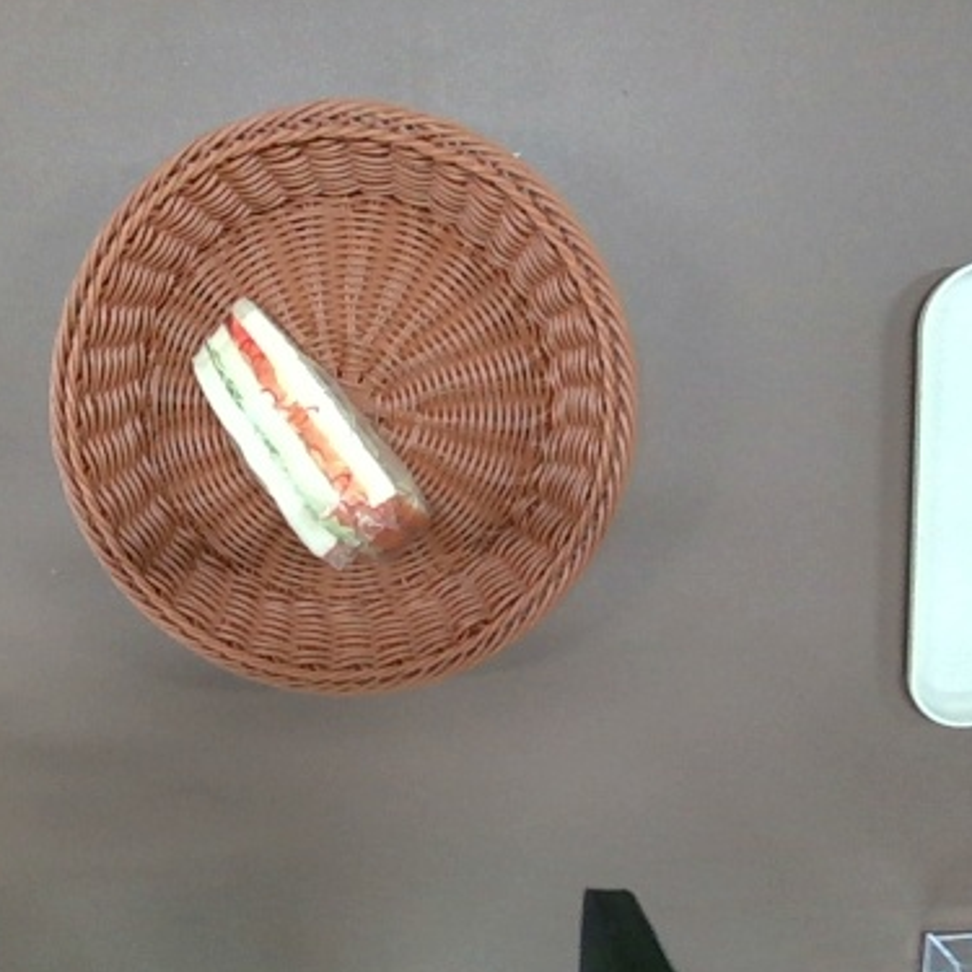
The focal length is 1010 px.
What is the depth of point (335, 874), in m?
0.633
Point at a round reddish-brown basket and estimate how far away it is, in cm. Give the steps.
Pixel: (543, 335)
Endpoints: (343, 102), (343, 690)
Size in pixels = 690 − 102 = 588 px
Physical size ≈ 29.1 cm
Depth = focal length × physical size ÷ size in pixels = 1010 × 29.1 ÷ 588 = 50.0 cm
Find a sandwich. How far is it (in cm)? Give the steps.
Pixel: (309, 434)
Endpoints: (255, 475), (343, 400)
Size in pixels = √((343 − 255)² + (475 − 400)²) = 116 px
Physical size ≈ 5.4 cm
Depth = focal length × physical size ÷ size in pixels = 1010 × 5.4 ÷ 116 = 47.0 cm
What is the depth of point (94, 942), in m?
0.649
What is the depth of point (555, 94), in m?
0.511
